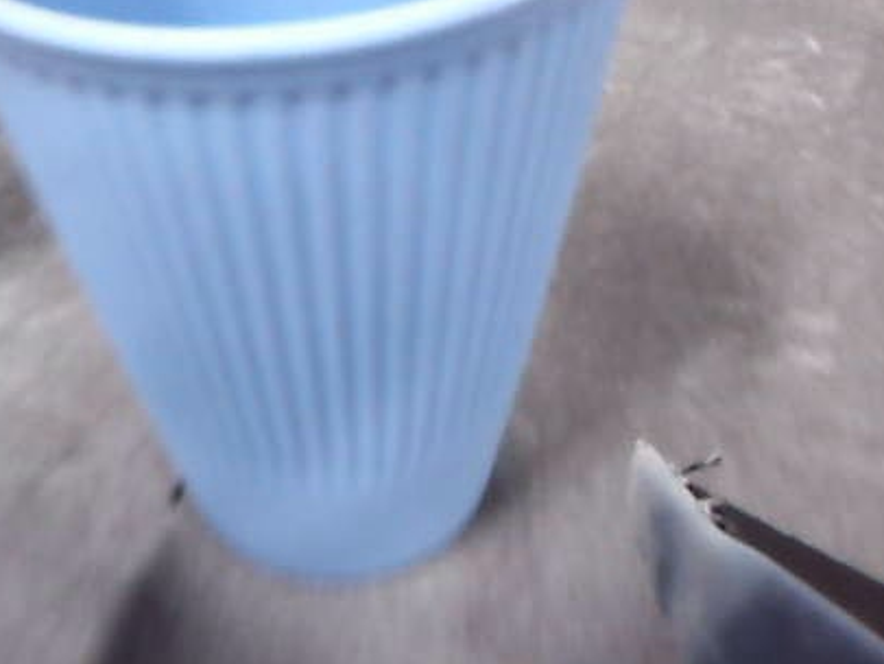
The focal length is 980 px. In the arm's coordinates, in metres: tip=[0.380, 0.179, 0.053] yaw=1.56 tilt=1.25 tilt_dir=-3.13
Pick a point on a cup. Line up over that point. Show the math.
Cup: pixel (302, 195)
Where the gripper would land: (304, 490)
Offset right in the image: about 0.002 m
Offset up in the image: about -0.009 m, after correcting for the viewing angle (in raw pixels, the point is above the landing spot)
Image right, in the arm's axes = (cos(yaw), sin(yaw)) = (cos(1.56), sin(1.56)) = (0.011, 1.000)
Image up, in the arm's axes = (-sin(yaw), cos(yaw)) = (-1.000, 0.011)
Move = offset right * image right + offset up * image up = 0.002 * (0.011, 1.000) + (-0.009) * (-1.000, 0.011) = (0.009, 0.002) m
Target = tip + move = (0.380, 0.179) + (0.009, 0.002) = (0.389, 0.181) m
Length of the move = sqrt(0.009^2 + 0.002^2) = 0.009 m
Lined up before the move (within 0.02 m)? 0.009 < 0.02, so yes
